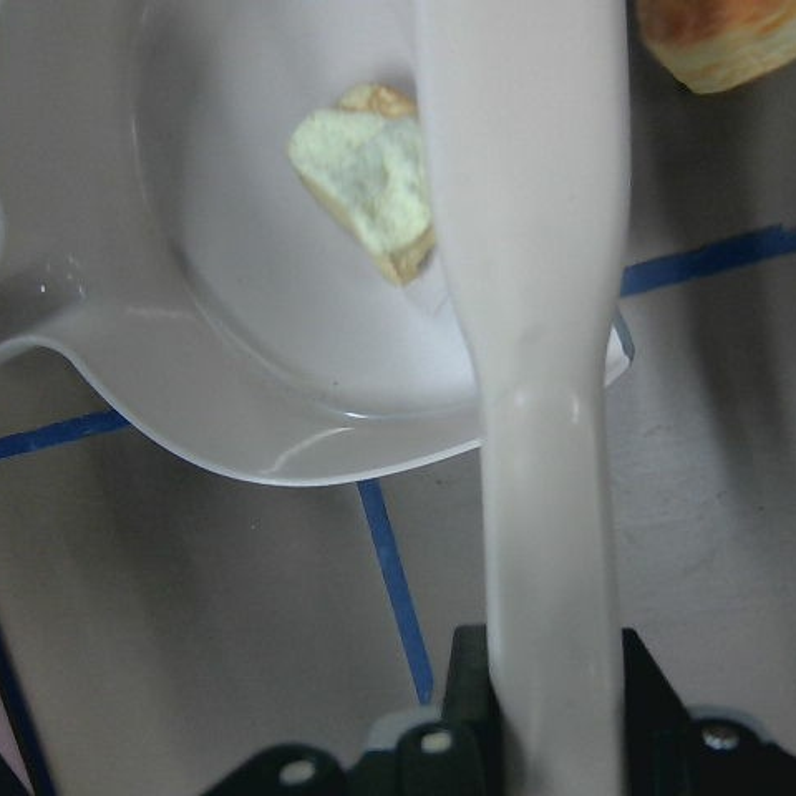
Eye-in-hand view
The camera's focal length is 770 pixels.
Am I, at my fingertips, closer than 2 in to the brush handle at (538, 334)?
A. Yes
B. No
B.
